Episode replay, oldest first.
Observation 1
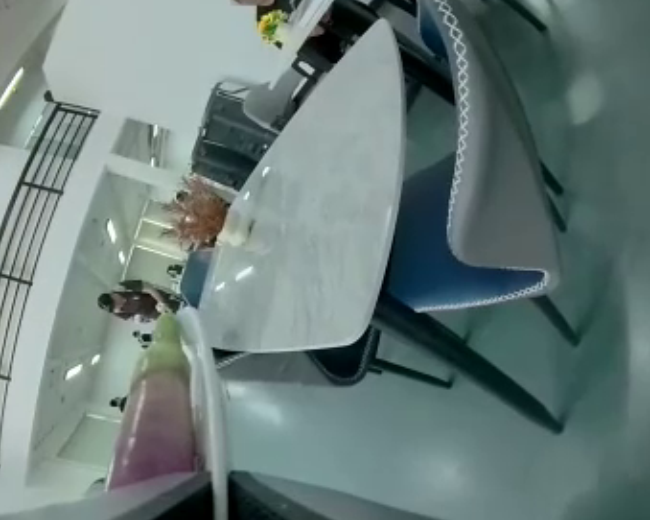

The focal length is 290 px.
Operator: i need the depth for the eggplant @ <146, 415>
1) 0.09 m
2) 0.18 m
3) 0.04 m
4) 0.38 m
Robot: 1
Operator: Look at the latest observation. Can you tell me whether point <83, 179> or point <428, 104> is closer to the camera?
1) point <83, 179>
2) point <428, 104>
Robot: 2
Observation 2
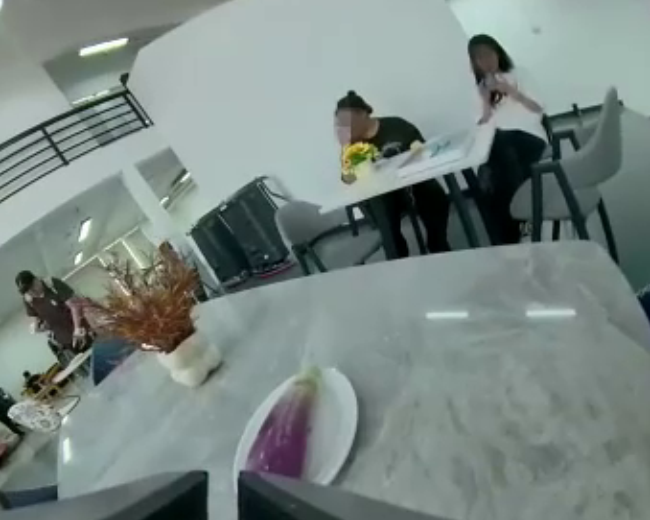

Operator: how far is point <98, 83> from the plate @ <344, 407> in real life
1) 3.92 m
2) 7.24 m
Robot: 2
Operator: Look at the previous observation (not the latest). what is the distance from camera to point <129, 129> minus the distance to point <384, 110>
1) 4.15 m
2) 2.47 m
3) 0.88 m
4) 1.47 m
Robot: 1
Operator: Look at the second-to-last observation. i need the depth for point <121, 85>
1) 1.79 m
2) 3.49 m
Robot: 2
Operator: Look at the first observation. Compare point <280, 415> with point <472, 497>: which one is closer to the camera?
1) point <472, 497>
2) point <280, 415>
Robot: 1
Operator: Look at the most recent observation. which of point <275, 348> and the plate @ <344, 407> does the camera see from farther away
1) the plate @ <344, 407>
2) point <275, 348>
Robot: 2
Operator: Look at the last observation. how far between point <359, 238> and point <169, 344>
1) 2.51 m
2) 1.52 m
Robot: 2
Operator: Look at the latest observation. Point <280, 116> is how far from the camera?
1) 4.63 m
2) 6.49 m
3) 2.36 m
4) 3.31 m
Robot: 4
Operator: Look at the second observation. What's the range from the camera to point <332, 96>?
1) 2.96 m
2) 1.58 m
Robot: 1
